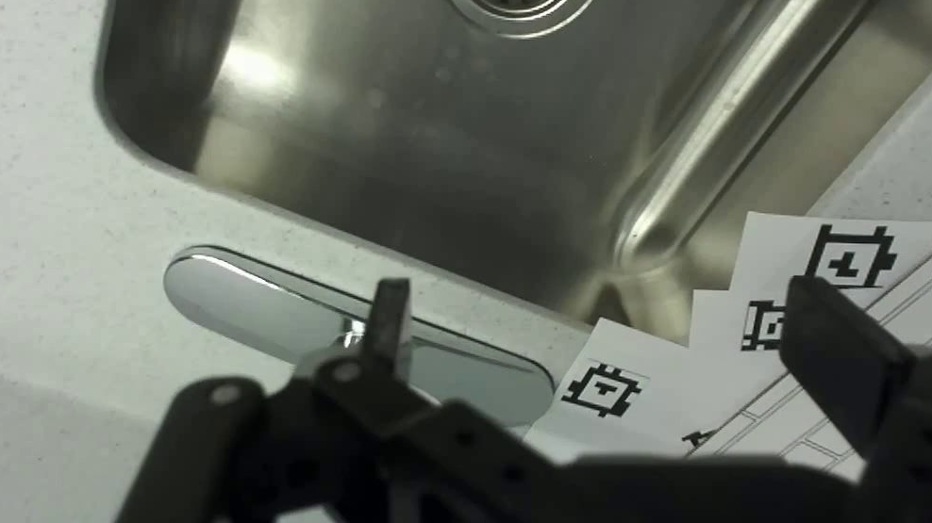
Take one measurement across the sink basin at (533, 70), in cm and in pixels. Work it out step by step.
True size: about 42.7 cm
Opposite edges: (101, 107), (897, 107)
Size in pixels = 897 - 101 = 796 px
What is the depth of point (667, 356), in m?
0.441
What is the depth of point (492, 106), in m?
0.523
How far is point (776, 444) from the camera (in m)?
0.478
